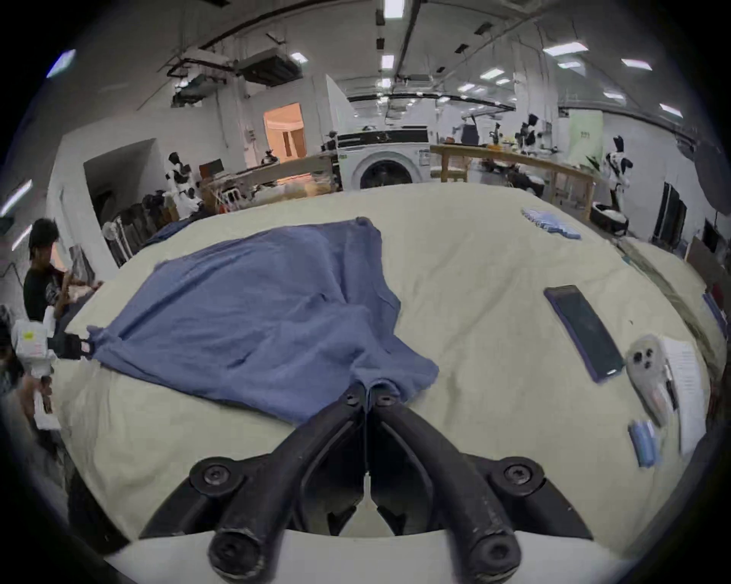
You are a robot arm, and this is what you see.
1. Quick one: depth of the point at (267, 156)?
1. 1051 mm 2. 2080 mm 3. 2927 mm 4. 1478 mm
3
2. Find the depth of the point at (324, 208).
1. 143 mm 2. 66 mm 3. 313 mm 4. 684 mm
4
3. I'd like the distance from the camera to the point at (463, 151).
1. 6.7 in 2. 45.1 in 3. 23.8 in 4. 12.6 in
2
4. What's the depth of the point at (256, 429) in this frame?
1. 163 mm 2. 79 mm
1
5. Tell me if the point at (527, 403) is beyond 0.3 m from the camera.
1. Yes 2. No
2
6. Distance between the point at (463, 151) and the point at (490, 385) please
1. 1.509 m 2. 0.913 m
1
